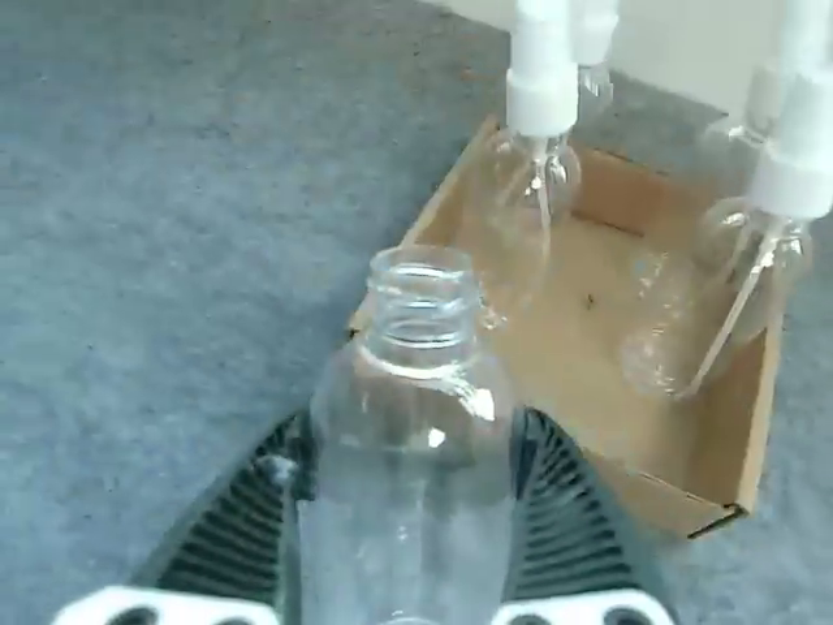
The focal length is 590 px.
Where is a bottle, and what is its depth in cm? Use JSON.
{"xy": [406, 524], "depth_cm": 10.7}
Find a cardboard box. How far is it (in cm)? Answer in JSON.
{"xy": [681, 462], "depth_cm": 24.0}
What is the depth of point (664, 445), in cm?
24.4
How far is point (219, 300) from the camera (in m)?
0.271
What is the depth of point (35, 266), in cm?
27.4
